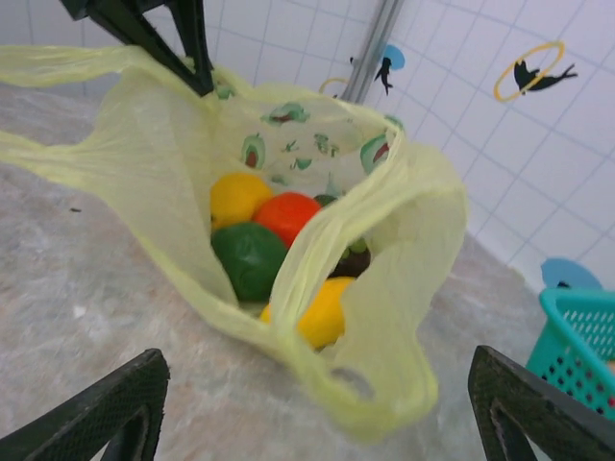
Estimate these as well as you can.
the teal basket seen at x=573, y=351 lateral position vs fingertips:
right: 19.7 cm
the red fruit seen at x=284, y=213 lateral position vs fingertips:
left: 3.1 cm
the yellow fruit seen at x=237, y=194 lateral position vs fingertips:
left: 8.1 cm
gripper advance to level with the red fruit seen at x=284, y=213:
26.7 cm
